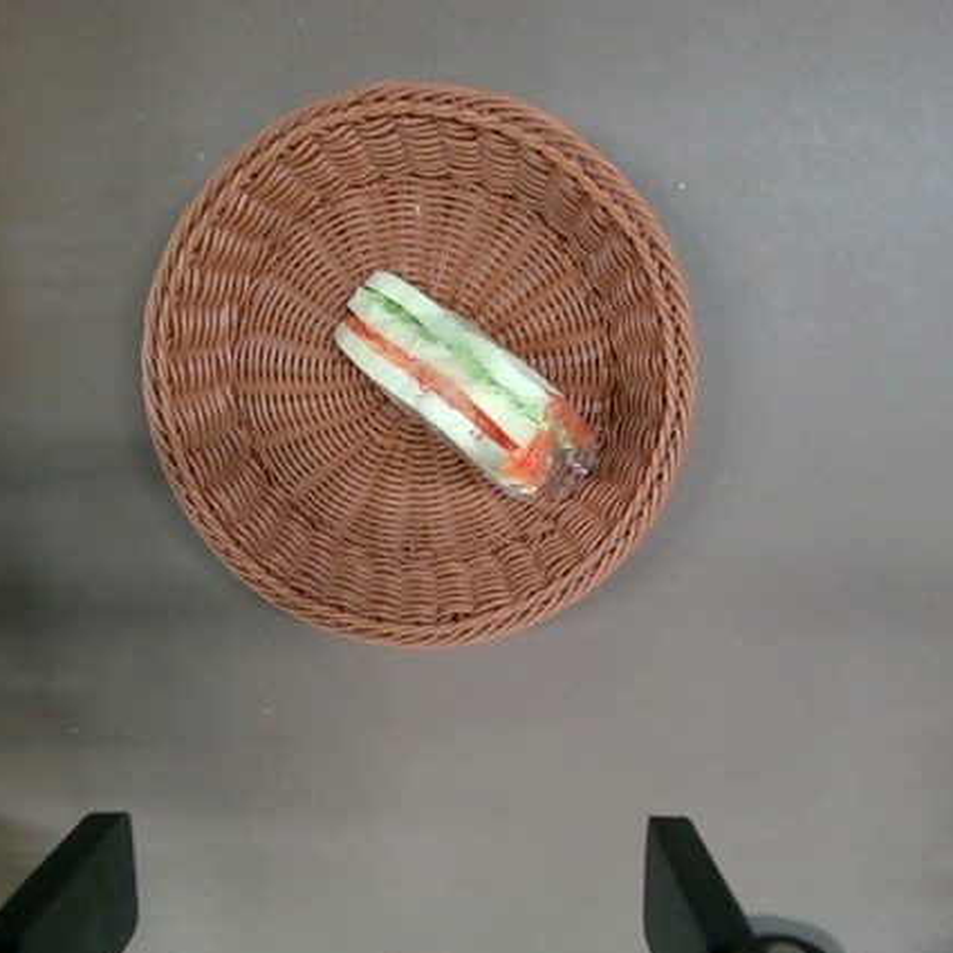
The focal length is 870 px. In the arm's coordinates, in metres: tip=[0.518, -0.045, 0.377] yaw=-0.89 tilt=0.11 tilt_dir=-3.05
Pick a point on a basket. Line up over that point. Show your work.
Basket: pixel (332, 503)
Spot straight below the gripper: (475, 480)
Offset right in the image ~ -0.085 m
Offset up in the image ~ -0.014 m
Image right, in the arm's axes = (cos(yaw), sin(yaw)) = (cos(-0.89), sin(-0.89)) = (0.629, -0.777)
Image up, in the arm's axes = (-sin(yaw), cos(yaw)) = (0.777, 0.629)
Move = offset right * image right + offset up * image up = -0.085 * (0.629, -0.777) + (-0.014) * (0.777, 0.629) = (-0.064, 0.057) m
Target = tip + move = (0.518, -0.045) + (-0.064, 0.057) = (0.454, 0.012) m
Length of the move = sqrt((-0.064)**2 + 0.057**2) = 0.086 m
Lined up to begin with (within 0.02 m)? 0.086 >= 0.02, so no
